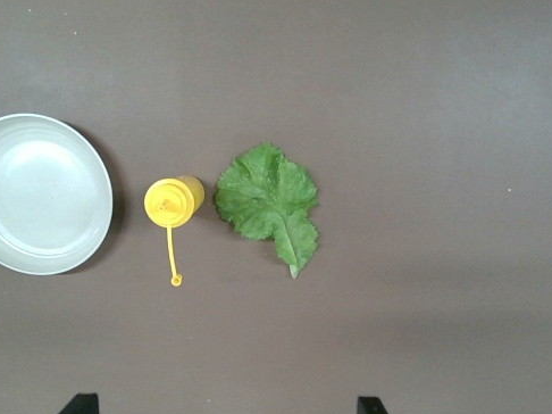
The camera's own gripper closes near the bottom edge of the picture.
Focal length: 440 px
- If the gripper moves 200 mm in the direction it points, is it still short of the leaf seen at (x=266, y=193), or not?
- Yes.
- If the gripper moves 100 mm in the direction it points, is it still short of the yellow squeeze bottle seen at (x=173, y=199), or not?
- Yes.
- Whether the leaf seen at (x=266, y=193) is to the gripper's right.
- Yes.
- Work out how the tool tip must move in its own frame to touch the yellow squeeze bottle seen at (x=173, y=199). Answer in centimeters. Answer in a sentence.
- The gripper should go 6.8 cm to the left, 7.4 cm up and 25.7 cm forward.
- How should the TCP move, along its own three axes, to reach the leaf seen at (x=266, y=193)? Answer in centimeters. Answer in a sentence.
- Shift 2.2 cm to the right, 8.0 cm up and 39.4 cm forward.
